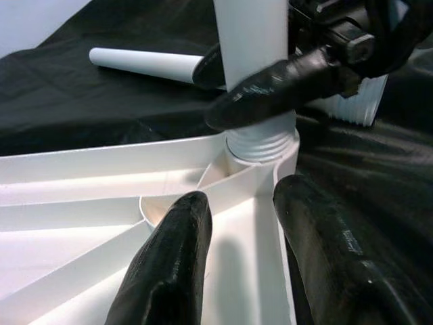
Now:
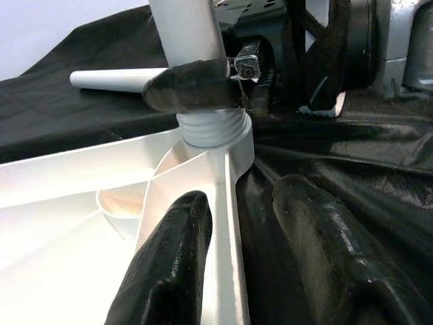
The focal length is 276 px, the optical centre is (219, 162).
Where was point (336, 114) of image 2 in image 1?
[370, 122]
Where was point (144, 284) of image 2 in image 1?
on the gripper
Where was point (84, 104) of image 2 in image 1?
[105, 84]
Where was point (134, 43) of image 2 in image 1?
[155, 20]
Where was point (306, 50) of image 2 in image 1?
moved
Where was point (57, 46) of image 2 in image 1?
[73, 16]
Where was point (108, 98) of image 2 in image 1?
[130, 79]
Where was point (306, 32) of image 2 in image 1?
moved
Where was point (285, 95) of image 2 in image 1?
moved
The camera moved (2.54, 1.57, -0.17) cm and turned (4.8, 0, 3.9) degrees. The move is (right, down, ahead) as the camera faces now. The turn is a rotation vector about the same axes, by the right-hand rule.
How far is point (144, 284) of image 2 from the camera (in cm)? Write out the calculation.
Same point in image 1: it moves with the camera, so can't triangulate
Estimated depth ≈ 5.8 cm
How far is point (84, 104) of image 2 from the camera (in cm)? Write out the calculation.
Same point in image 1: (105, 84)
Lens distortion: small
With the camera's turn undone = (105, 84) rotated by (-4.8, 0, -3.9) degrees = (103, 116)
Parallax in x = 103 - 84 = 19 px
Pixels from centre = 103 - 219 = -116 px
Depth = (focal length · move right - pixels from centre · move ahead) / parallax = (276 · 2.54 - (-116) · (-0.17)) / 19 = (701.04 - 19.72) / 19 = 681.32 / 19 = 35.9 cm
